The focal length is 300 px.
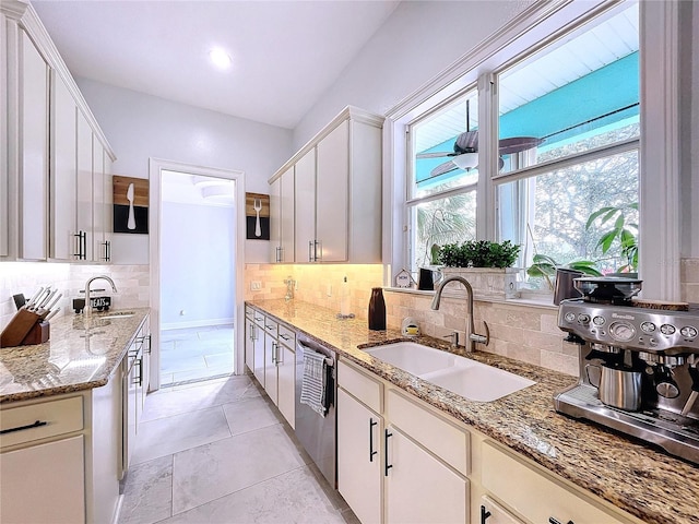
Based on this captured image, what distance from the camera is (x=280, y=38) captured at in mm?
2389

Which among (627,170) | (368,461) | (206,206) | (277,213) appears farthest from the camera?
(206,206)

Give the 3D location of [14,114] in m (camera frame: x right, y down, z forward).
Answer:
(-1.47, -0.65, 1.32)

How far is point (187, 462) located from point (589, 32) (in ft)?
10.8

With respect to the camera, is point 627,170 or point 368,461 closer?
point 627,170

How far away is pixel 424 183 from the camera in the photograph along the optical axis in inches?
83.7

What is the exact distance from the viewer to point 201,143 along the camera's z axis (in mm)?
3438

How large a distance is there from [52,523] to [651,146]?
8.15 ft

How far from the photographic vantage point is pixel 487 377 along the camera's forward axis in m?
1.36

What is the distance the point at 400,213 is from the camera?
2207 mm

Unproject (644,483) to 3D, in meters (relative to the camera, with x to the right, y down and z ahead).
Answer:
(0.60, 0.45, 0.61)

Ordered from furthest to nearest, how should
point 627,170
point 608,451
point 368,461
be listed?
point 368,461 > point 627,170 > point 608,451

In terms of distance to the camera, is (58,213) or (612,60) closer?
(612,60)

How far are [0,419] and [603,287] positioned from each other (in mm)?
2000

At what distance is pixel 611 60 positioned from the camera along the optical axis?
49.2 inches

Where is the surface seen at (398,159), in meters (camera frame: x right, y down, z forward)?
(0.35, -0.74, 2.20)

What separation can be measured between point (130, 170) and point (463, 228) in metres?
3.29

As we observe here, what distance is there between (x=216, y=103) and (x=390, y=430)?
3.60m

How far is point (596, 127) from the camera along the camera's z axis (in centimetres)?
125

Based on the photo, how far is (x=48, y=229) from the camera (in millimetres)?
1567

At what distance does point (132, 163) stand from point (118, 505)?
293 centimetres

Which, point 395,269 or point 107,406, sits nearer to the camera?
point 107,406

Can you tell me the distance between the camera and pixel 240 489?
1825 millimetres
